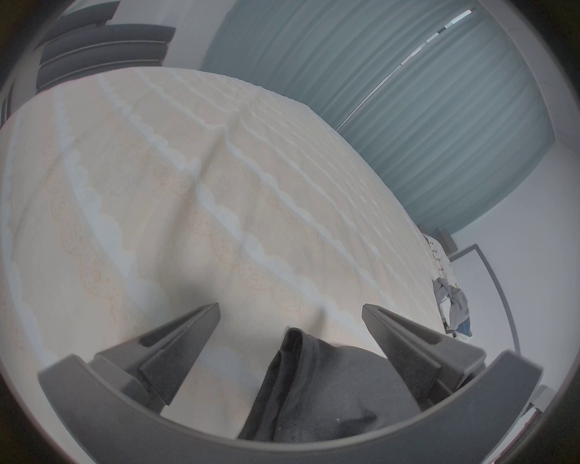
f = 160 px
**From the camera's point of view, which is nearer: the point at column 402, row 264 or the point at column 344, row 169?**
the point at column 402, row 264

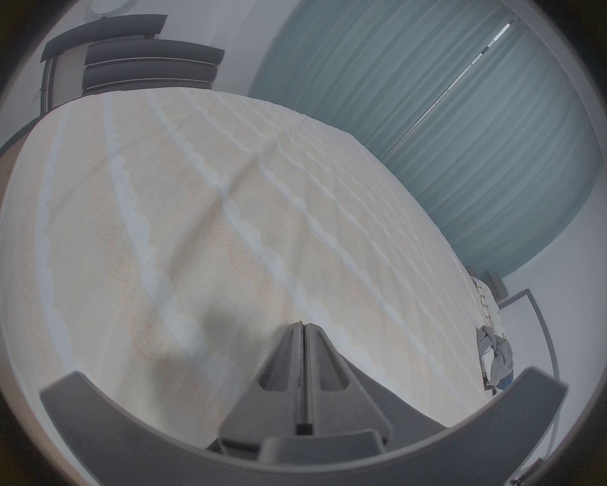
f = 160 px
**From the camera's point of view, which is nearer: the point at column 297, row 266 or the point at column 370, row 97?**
the point at column 297, row 266

